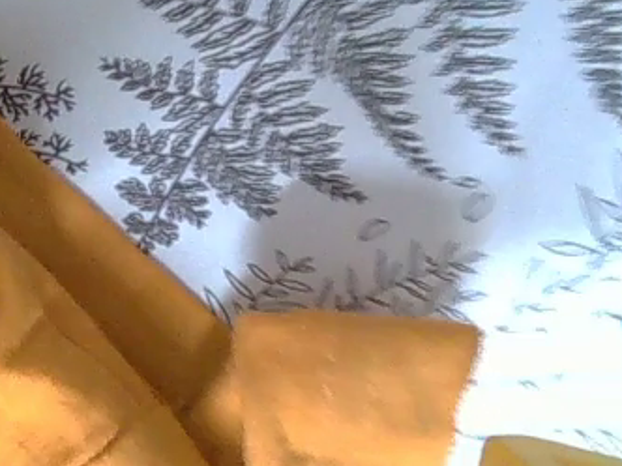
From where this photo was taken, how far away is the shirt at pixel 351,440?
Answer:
11 cm
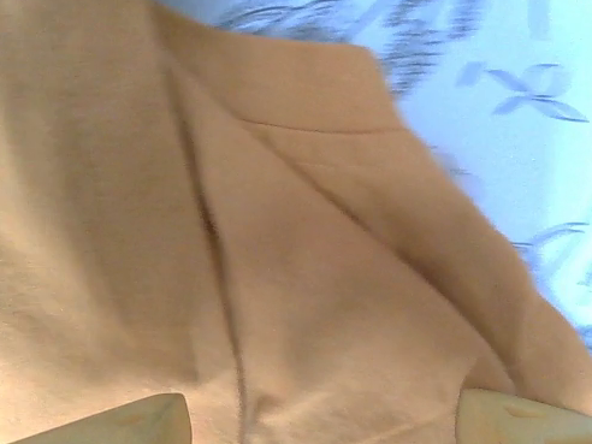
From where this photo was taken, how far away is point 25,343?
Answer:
11 cm
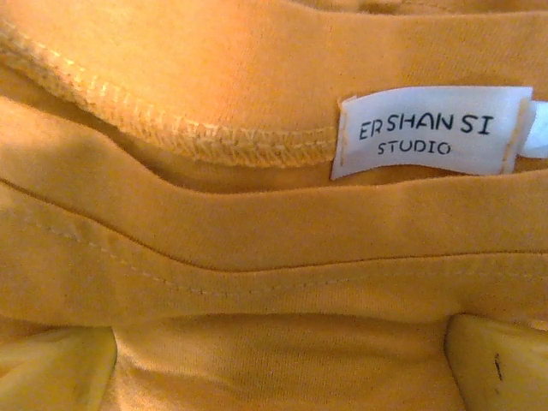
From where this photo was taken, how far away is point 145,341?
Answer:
9 cm
